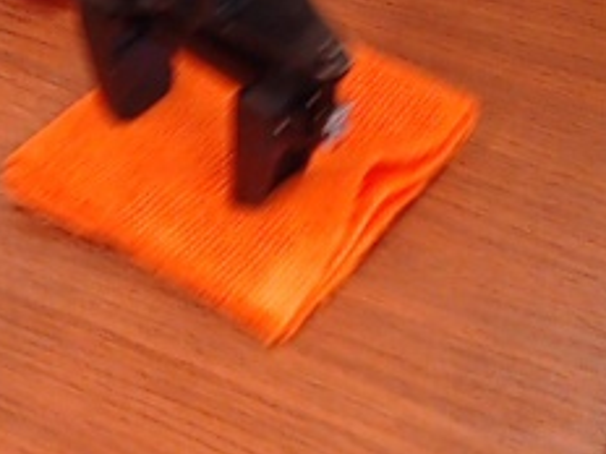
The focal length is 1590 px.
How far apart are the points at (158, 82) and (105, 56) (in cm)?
3.2
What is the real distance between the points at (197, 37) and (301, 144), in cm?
4.6
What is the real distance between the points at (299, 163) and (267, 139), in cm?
3.7
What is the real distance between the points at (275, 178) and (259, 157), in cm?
2.5
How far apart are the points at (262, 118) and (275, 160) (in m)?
0.016
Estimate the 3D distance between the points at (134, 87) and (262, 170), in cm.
6.5
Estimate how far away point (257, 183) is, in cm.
45.4
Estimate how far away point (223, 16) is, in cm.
43.1
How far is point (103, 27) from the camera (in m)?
0.469
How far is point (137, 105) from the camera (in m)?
0.501
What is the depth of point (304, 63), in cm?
43.4
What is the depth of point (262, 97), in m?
0.431
